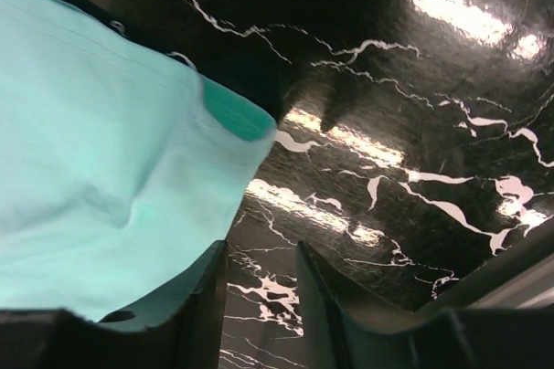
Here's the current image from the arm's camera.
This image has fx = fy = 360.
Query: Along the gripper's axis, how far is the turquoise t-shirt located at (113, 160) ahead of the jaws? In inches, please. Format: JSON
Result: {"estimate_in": 2.7}
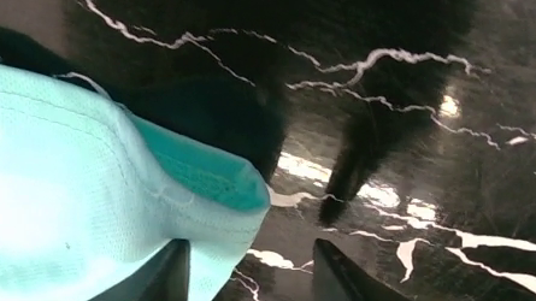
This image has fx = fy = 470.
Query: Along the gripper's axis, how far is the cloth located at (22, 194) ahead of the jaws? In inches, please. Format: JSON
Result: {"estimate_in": 1.0}
